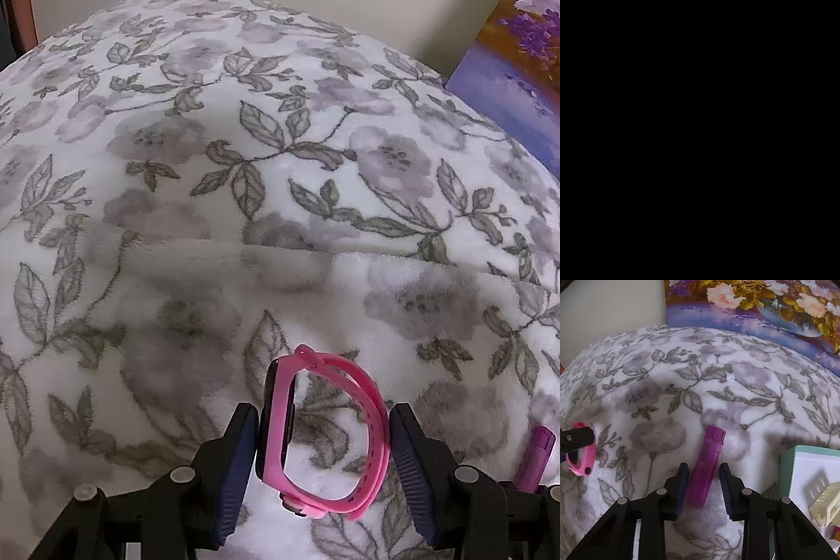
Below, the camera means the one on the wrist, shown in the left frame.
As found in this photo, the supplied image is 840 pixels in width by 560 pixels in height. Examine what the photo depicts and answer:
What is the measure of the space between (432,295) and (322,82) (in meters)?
0.205

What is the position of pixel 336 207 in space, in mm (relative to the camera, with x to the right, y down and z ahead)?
(33, -44, 198)

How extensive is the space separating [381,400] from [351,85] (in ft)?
0.866

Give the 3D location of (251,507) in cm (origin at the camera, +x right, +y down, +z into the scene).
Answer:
(-1.7, 10.4, 12.8)

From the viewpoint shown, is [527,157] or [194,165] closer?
[194,165]

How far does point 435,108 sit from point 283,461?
31.2cm

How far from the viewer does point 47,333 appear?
15.0cm

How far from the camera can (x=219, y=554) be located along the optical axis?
0.381 ft

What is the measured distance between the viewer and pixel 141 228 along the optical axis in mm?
180

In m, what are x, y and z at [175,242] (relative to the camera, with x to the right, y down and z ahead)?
(-0.055, -0.021, 0.169)

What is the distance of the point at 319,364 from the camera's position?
11.5 cm

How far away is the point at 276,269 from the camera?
0.551ft

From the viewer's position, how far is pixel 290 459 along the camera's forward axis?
0.457 ft

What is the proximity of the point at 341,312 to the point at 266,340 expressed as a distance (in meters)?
0.041

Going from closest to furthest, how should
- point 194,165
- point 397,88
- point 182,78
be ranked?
point 194,165 < point 182,78 < point 397,88

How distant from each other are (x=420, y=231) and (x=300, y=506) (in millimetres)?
172

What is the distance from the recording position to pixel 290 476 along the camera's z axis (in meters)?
0.136

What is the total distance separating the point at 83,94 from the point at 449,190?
12.61 inches

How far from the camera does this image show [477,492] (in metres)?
0.055

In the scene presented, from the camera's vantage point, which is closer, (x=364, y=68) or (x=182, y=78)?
(x=182, y=78)

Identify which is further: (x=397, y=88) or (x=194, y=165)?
(x=397, y=88)

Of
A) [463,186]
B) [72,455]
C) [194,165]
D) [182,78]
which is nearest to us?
[72,455]

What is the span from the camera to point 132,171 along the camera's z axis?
0.644 ft
